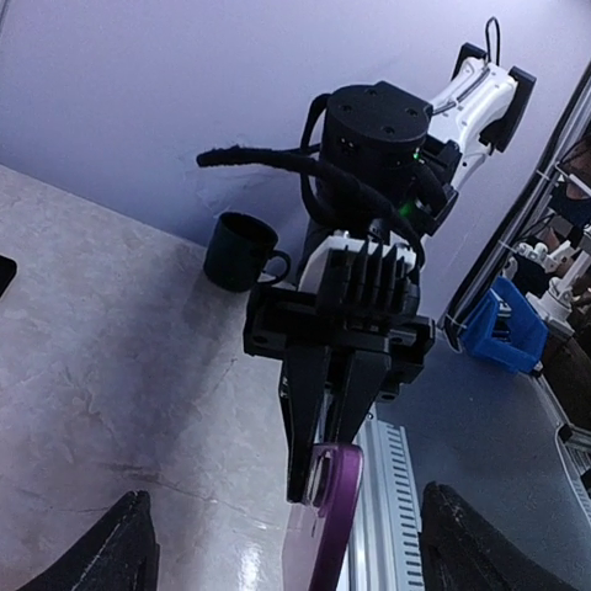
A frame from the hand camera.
Question: Which way, and how far, should the hand shift sideways to be centered on the purple phone near x=320, y=522, in mm? A rough figure will do.
Answer: Right 10mm.

Question: Tell me the up/down offset of the purple phone near x=320, y=522 relative to the end effector's line of sight in the wrist image. Use mm. A rough figure will do.
Answer: Down 24mm.

